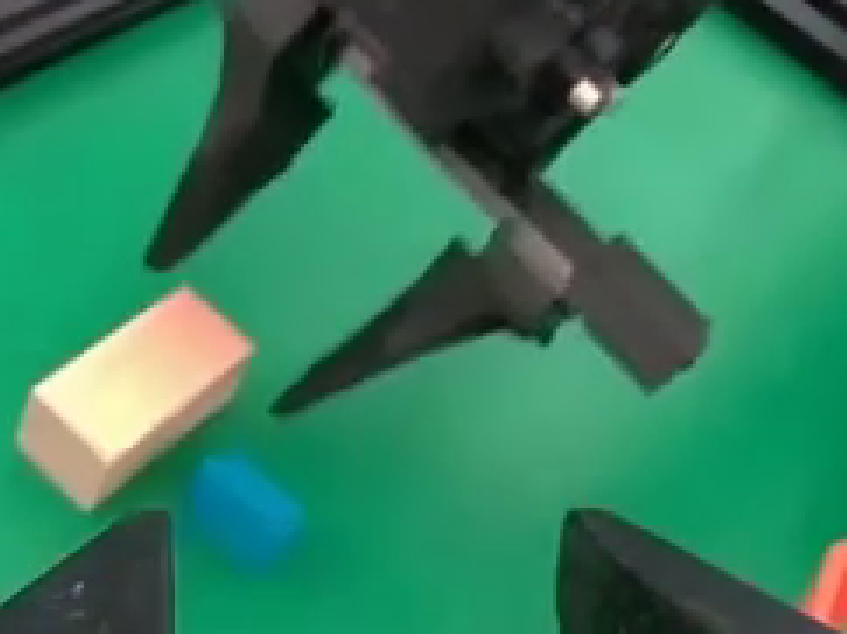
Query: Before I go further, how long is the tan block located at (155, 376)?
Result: Approx. 67 millimetres.
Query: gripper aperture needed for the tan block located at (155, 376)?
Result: Approx. 35 millimetres.
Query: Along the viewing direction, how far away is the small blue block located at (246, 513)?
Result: Approx. 306 millimetres.
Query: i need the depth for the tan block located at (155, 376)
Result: Approx. 314 millimetres.
